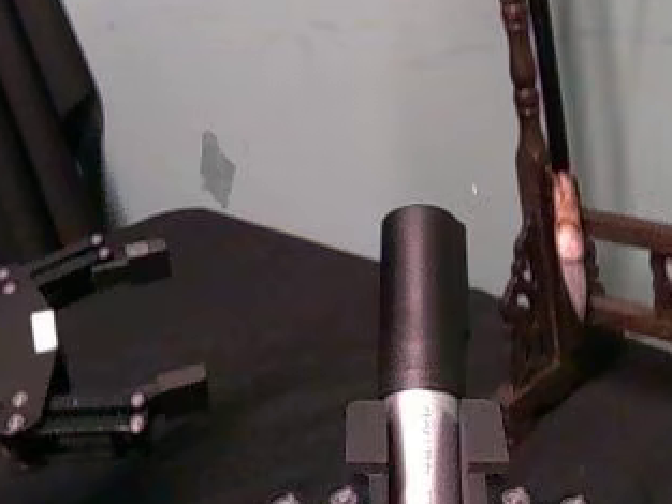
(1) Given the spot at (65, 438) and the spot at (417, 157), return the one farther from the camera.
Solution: The spot at (417, 157)
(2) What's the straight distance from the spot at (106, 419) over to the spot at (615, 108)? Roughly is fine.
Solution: 28 cm
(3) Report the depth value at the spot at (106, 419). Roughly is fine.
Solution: 32 cm
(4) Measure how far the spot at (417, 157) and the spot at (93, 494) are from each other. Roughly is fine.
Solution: 28 cm
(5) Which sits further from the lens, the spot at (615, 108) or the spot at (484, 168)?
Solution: The spot at (484, 168)
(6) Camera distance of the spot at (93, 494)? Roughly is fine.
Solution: 47 cm
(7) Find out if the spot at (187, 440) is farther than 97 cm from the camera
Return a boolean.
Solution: False
